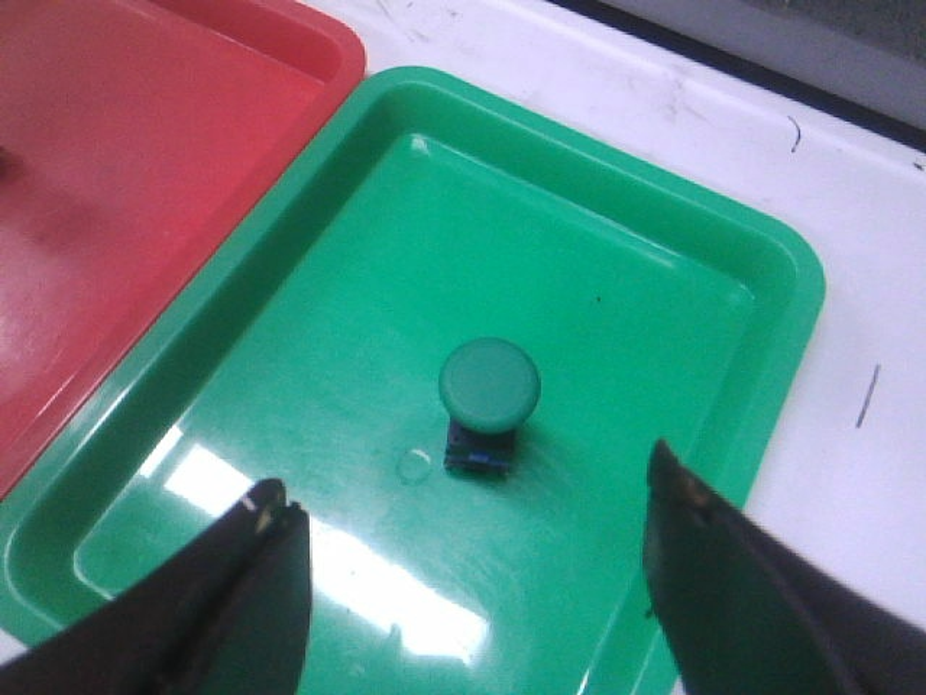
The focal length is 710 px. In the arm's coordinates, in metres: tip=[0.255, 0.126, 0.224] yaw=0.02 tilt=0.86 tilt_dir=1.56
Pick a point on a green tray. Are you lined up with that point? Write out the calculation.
Green tray: at (608, 261)
Spot straight below the gripper: (464, 648)
Gap right in the picture: about 0.081 m
Gap up in the picture: about 0.185 m
Picture right, in the arm's axes = (cos(yaw), sin(yaw)) = (cos(0.02), sin(0.02)) = (1.000, 0.020)
Picture up, in the arm's axes = (-sin(yaw), cos(yaw)) = (-0.020, 1.000)
Move = gap right * picture right + gap up * picture up = 0.081 * (1.000, 0.020) + 0.185 * (-0.020, 1.000) = (0.077, 0.187) m
Goal = tip + move = (0.255, 0.126) + (0.077, 0.187) = (0.332, 0.313) m
Length of the move = sqrt(0.077^2 + 0.187^2) = 0.202 m
Lined up (within 0.02 m)? 0.202 >= 0.02, so no
